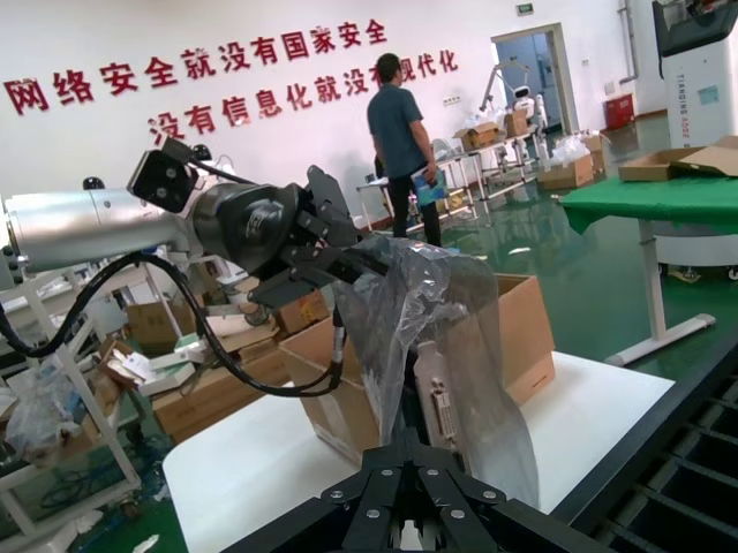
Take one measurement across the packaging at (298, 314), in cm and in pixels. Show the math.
Physical span ≈ 24.2 cm
Opposite edges: (279, 325), (324, 302)
Apparent span = √((324 - 279)² + (325 - 302)²) = 51 px
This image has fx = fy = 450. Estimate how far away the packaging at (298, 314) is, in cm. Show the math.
Distance from the camera = focal length · physical span / apparent span = 450 · 24.2 / 51 = 213.5 cm
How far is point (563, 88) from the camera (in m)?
6.032
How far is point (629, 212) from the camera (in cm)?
134.8
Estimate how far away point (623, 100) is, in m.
6.006
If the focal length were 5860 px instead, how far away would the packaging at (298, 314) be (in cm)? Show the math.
Distance from the camera = focal length · physical span / apparent span = 5860 · 24.2 / 51 = 2780.6 cm
